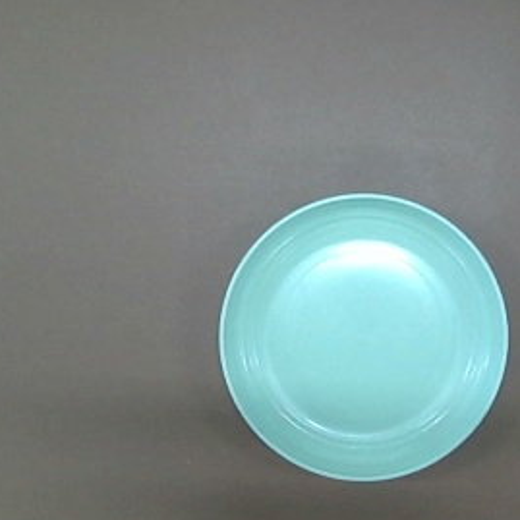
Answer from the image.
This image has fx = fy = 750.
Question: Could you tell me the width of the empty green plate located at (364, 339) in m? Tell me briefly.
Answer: roughly 0.199 metres

